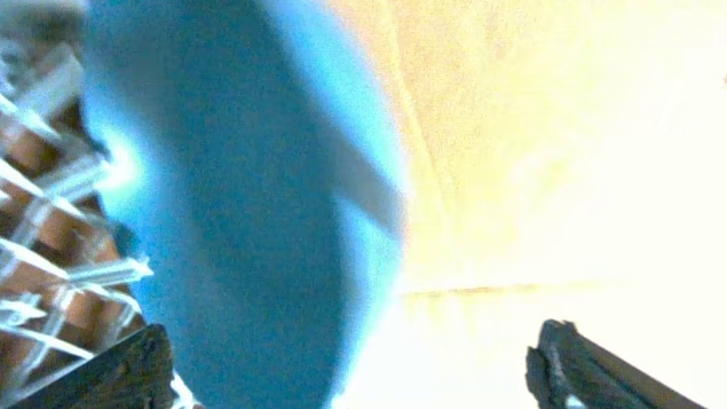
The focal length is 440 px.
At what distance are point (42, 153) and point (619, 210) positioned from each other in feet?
1.245

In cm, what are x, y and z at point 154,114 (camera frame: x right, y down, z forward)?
(-10.8, -4.6, 21.8)

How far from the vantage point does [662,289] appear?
303 millimetres

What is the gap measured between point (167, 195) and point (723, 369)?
0.372 meters

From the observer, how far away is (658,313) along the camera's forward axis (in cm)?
30.8

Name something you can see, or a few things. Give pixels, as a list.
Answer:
- dark blue bowl (242,190)

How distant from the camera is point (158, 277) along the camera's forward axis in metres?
0.236

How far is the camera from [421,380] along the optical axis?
417mm

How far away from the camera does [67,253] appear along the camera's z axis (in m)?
0.263

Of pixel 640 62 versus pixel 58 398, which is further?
pixel 640 62

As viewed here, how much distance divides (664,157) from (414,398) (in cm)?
29.9

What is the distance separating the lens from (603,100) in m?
0.286

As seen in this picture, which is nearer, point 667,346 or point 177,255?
point 177,255

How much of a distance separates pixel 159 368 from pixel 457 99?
287 mm

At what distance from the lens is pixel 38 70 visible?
24.6 cm

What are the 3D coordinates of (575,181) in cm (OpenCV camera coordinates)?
(14.7, -1.6, 30.8)

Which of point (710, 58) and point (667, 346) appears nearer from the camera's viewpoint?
point (710, 58)

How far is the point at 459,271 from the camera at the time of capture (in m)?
0.369
